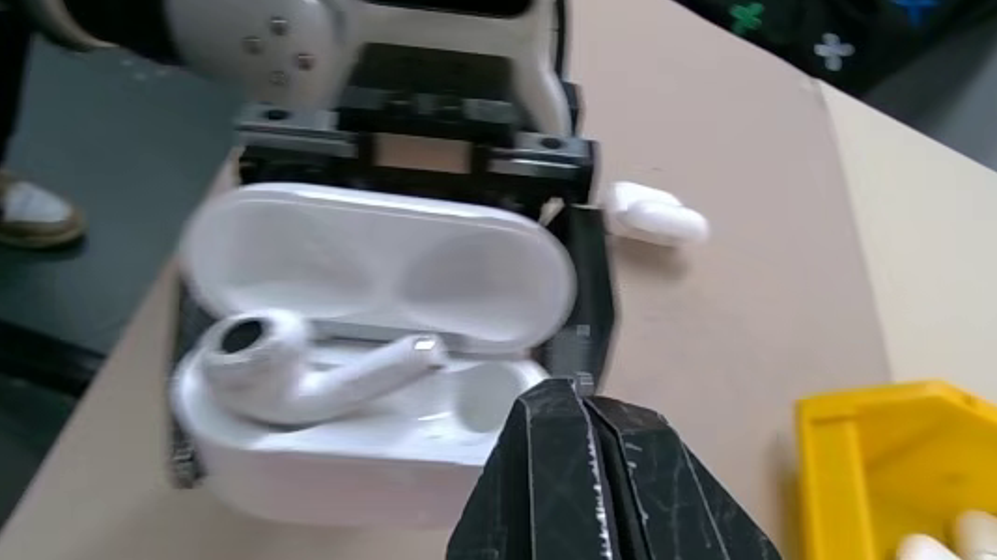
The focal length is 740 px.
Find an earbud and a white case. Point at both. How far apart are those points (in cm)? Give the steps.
Earbud: at (262, 378), depth: about 9.9 cm
White case: at (381, 267), depth: about 11.1 cm
Offset across the image: about 2.1 cm
Depth offset = 11.1 - 9.9 = 1.2 cm
Total distance = sqrt(offset across the image^2 + depth offset^2) = sqrt(2.1^2 + 1.2^2) = 2.4 cm
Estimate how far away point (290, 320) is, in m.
0.102
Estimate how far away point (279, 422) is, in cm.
10.2
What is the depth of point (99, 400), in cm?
25.4
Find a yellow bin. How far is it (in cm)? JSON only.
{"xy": [897, 458], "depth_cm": 35.9}
